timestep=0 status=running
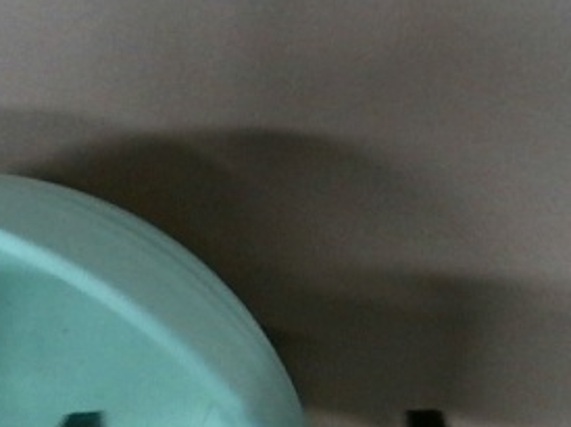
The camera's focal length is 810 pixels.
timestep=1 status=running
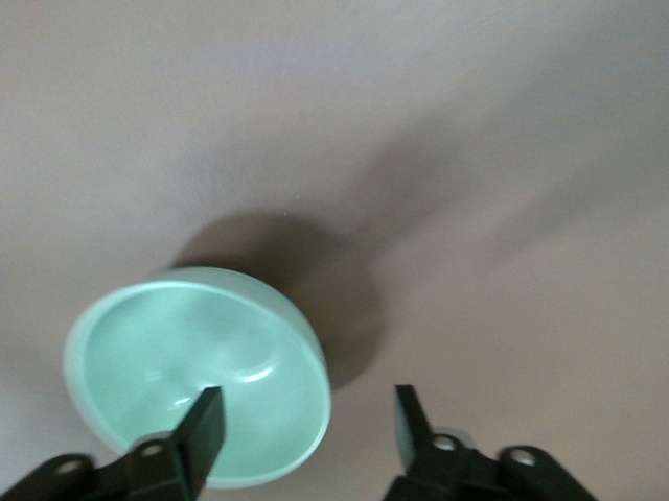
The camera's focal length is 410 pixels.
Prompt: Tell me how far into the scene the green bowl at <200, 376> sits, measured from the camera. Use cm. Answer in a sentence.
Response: Its depth is about 25.9 cm.

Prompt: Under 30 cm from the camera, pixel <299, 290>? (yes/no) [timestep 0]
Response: Yes.

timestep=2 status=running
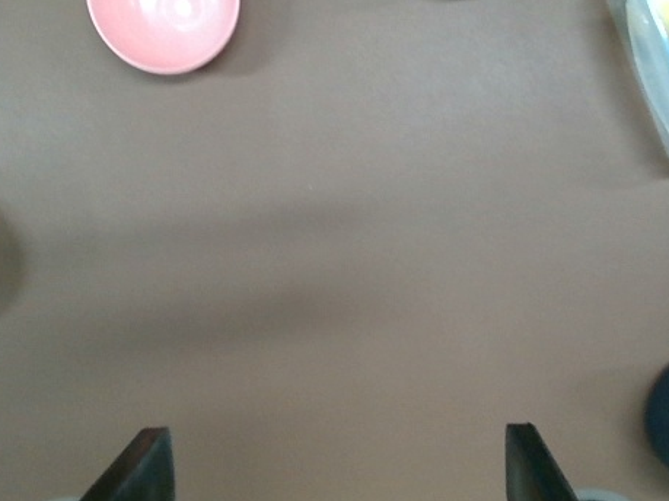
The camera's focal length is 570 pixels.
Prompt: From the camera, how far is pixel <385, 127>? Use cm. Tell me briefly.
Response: Close to 56.0 cm.

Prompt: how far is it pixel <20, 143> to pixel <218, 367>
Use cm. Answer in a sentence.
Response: It's about 30.7 cm.

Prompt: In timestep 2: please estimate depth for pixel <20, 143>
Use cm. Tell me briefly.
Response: Looks like 59.1 cm.

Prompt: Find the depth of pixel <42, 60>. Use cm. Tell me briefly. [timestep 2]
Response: Around 57.1 cm.

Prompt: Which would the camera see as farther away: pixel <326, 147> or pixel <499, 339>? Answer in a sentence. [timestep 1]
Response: Pixel <499, 339> sits farther back.

